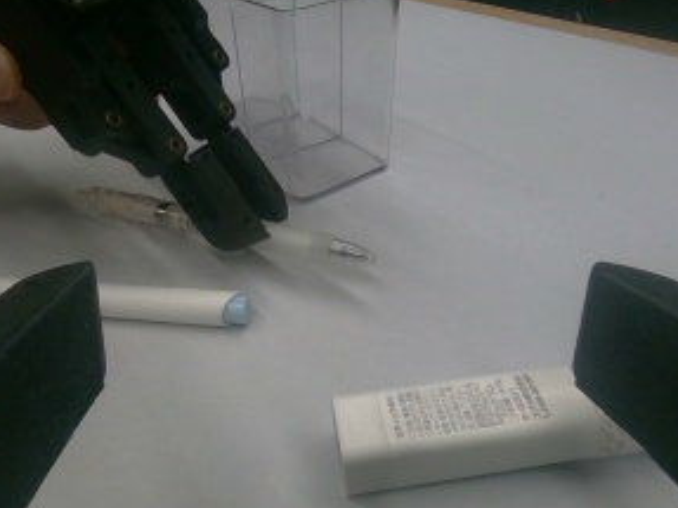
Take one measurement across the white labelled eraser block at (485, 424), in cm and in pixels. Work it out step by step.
Actual size ≈ 2.4 cm
Opposite edges: (479, 376), (493, 474)
Apparent size = sqrt((493 - 479)^2 + (474 - 376)^2) = 99 px
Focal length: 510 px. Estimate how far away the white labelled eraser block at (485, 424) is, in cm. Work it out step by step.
Depth = focal length * actual size / apparent size = 510 * 2.4 / 99 = 12.4 cm
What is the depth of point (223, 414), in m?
0.157
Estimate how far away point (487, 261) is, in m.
0.204
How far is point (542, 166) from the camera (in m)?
0.257
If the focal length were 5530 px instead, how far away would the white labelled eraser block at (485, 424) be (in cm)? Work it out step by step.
Depth = focal length * actual size / apparent size = 5530 * 2.4 / 99 = 134.1 cm
